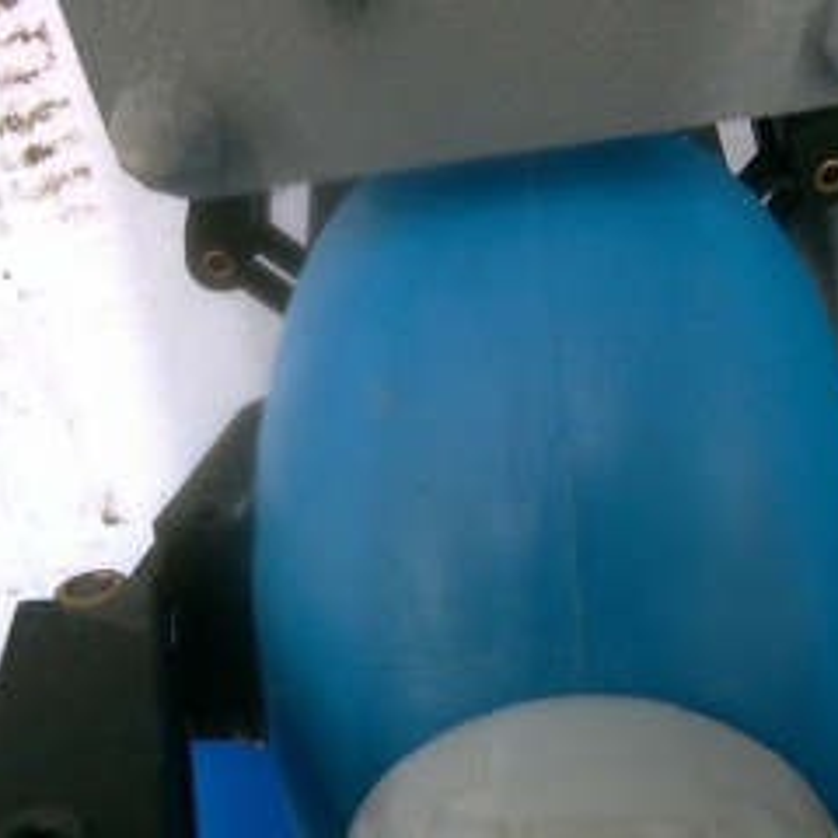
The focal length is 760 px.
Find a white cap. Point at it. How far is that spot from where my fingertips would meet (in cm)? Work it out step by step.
Where the fingertips would meet: pixel (515, 470), depth: about 11.4 cm
White cap: pixel (591, 766), depth: about 5.5 cm
Forward = object depth - fingertip depth = 5.5 - 11.4 = -5.9 cm
Right of the fingertips: about 0.1 cm
Down from the fingertips: about 1.8 cm
Total distance = sqrt(forward^2 + right^2 + down^2) = sqrt((-5.9)^2 + 0.1^2 + 1.8^2) = 6.2 cm
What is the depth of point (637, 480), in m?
0.065
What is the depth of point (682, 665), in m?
0.064
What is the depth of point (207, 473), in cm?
8.5
